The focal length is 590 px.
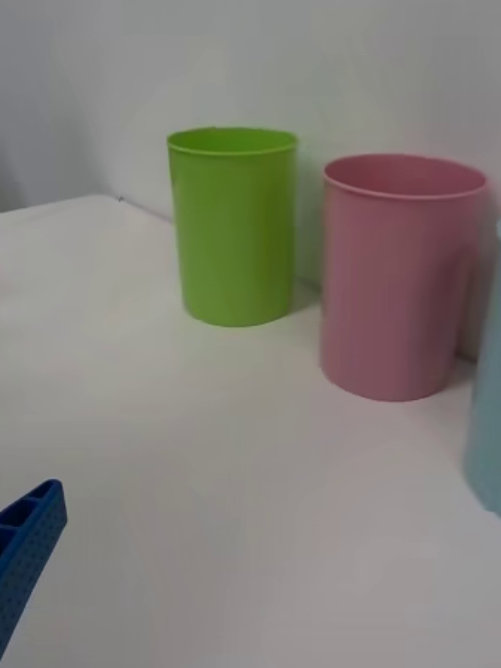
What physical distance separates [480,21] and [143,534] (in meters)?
0.550

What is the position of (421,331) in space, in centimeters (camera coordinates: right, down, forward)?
(16.7, -0.3, 56.3)

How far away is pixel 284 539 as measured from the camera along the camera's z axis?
1.478 feet

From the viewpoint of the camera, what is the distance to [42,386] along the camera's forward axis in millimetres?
640

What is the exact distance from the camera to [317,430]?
56.5cm

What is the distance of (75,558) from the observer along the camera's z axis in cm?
44.1

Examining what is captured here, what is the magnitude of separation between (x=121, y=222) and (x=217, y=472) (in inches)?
27.89

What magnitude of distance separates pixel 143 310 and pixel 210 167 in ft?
0.761

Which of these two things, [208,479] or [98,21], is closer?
[208,479]

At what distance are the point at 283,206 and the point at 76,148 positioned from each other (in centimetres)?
77.0

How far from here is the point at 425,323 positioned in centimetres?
56.1

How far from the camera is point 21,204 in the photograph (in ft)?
5.503

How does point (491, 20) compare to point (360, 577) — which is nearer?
point (360, 577)

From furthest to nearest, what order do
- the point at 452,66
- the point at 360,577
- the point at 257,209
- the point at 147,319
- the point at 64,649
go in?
the point at 147,319
the point at 257,209
the point at 452,66
the point at 360,577
the point at 64,649

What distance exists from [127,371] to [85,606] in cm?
29.5

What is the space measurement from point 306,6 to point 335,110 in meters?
0.124

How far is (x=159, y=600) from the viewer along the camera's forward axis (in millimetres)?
408

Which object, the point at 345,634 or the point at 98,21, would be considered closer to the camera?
the point at 345,634

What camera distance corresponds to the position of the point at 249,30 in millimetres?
771

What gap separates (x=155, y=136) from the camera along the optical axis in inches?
40.74

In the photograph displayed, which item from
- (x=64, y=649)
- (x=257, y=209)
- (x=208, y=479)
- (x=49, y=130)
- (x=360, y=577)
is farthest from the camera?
(x=49, y=130)

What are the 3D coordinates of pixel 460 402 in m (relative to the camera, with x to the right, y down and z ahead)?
(0.218, 0.071, 0.599)

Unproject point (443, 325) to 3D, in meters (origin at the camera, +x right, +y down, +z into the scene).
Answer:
(0.192, -0.009, 0.573)
